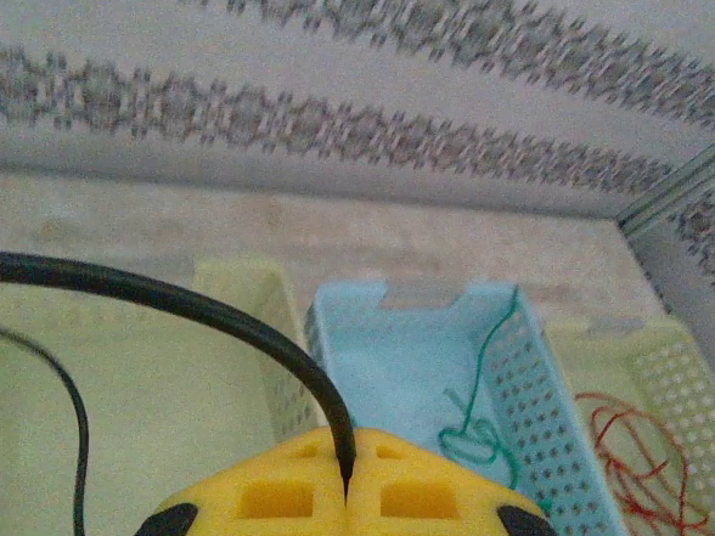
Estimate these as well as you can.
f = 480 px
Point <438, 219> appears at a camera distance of 23 inches.
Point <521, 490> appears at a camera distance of 17 inches.
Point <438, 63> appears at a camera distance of 17 inches.
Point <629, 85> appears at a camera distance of 21 inches.
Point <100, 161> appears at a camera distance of 17 inches.
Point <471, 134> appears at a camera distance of 21 inches.
